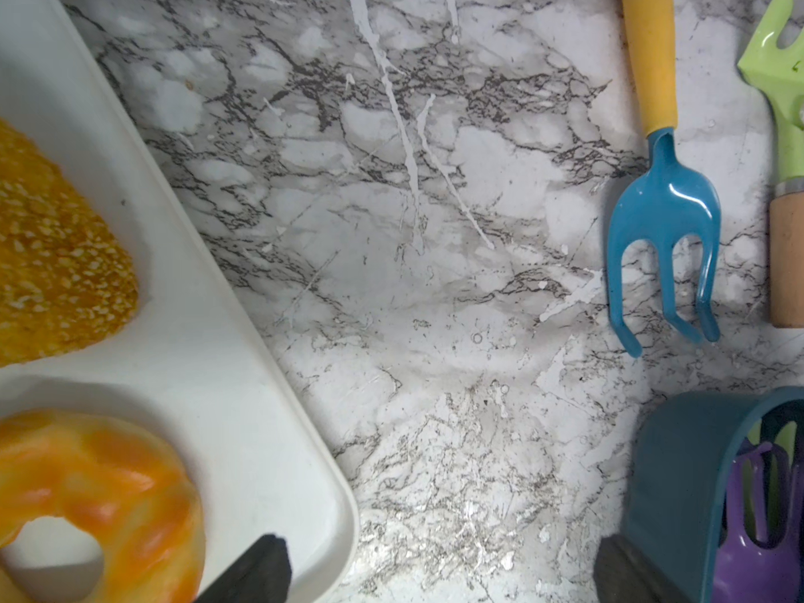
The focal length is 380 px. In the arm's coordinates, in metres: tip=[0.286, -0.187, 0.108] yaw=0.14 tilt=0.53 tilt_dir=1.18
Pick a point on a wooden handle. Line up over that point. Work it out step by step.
Wooden handle: at (795, 230)
Going straight down, the gripper lands at: (379, 439)
Error right in the image ~ 0.251 m
Error up in the image ~ 0.106 m
Image right, in the arm's axes = (cos(yaw), sin(yaw)) = (cos(0.14), sin(0.14)) = (0.990, 0.140)
Image up, in the arm's axes = (-sin(yaw), cos(yaw)) = (-0.140, 0.990)
Move = error right * image right + error up * image up = 0.251 * (0.990, 0.140) + 0.106 * (-0.140, 0.990) = (0.234, 0.140) m
New position = tip + move = (0.286, -0.187) + (0.234, 0.140) = (0.520, -0.047) m
Distance to move = sqrt(0.234**2 + 0.140**2) = 0.273 m
Lined up already (within 0.02 m)? 0.273 >= 0.02, so no
